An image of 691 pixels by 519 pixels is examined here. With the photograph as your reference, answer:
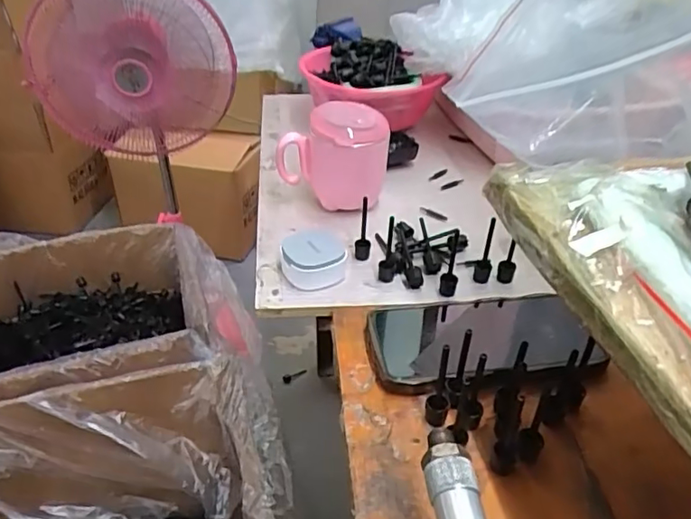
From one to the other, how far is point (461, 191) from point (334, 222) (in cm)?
16.1

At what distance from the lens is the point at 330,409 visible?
128.8 centimetres

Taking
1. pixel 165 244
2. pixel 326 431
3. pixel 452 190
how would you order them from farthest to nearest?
pixel 326 431, pixel 165 244, pixel 452 190

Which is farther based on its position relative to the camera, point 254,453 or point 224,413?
point 224,413

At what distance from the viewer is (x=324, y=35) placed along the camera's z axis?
0.871 metres

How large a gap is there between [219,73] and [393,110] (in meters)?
0.471

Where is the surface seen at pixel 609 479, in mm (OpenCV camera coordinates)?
(161, 135, 355)

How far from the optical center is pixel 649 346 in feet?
0.785

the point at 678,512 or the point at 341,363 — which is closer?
the point at 678,512

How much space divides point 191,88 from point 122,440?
647 mm

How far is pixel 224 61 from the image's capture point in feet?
3.250

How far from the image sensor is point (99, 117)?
3.288 ft

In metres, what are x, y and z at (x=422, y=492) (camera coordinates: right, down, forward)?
(0.045, 0.137, 0.337)

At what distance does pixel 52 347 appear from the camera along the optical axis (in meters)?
0.941

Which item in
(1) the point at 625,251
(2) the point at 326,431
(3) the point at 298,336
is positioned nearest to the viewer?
(1) the point at 625,251

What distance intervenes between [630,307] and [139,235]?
92.9 cm

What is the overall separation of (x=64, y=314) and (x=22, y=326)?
73 mm

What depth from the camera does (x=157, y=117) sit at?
976mm

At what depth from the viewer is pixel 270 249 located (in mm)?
535

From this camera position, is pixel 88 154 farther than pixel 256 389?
Yes

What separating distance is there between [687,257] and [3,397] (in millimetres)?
775

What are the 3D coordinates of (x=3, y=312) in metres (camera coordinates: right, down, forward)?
(-0.634, 0.098, 1.012)

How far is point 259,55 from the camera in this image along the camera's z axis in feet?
5.228
